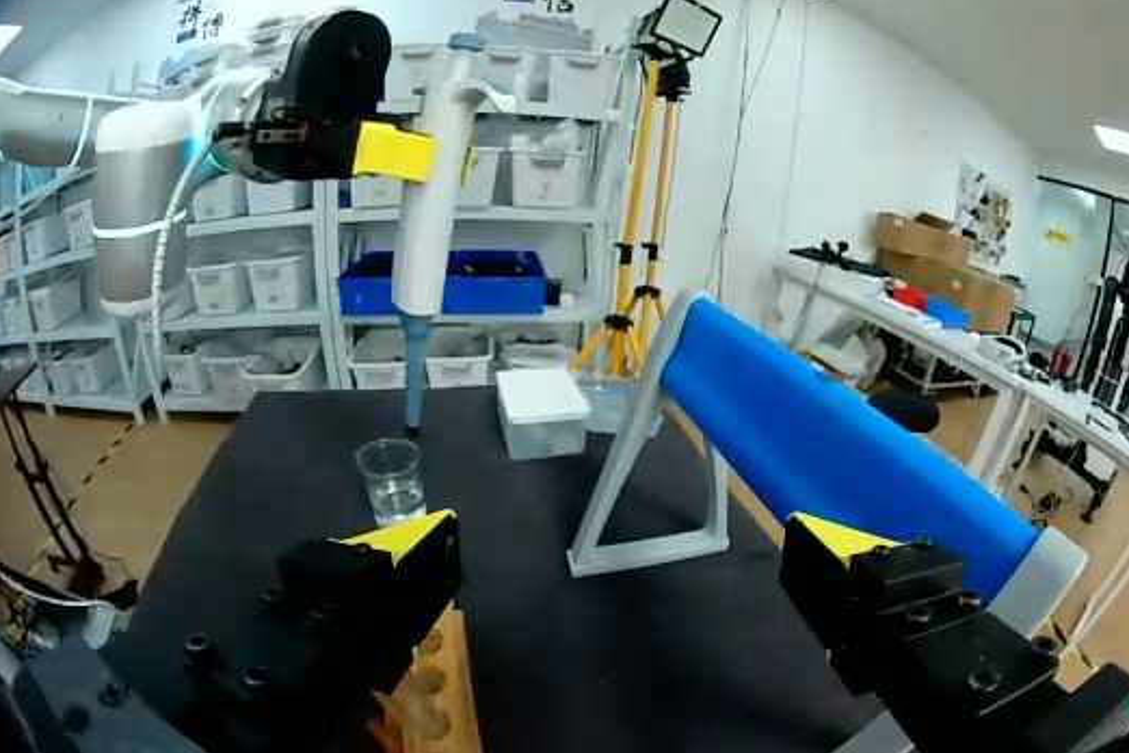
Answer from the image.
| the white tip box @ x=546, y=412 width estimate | 11 centimeters. |
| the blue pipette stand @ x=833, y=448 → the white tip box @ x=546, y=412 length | 42 centimeters. |
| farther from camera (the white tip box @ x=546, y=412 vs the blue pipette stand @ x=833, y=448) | The white tip box. |
